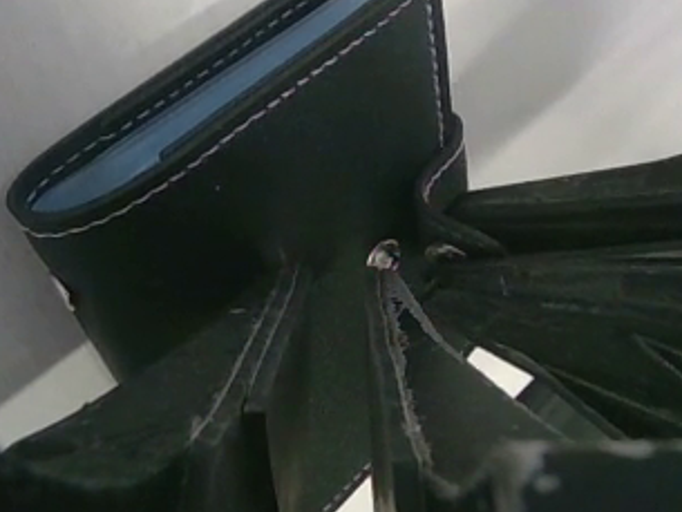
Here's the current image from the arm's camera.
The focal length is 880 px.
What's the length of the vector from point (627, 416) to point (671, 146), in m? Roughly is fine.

Somewhere around 0.18 metres.

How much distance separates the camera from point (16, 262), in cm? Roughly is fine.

The camera is 13 centimetres from point (16, 262).

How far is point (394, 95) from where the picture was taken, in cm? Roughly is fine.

Around 15 centimetres.

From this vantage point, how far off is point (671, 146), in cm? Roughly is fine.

The camera is 31 centimetres from point (671, 146).

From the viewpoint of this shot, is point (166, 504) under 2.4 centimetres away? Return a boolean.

false

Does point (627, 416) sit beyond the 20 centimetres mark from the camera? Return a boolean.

false

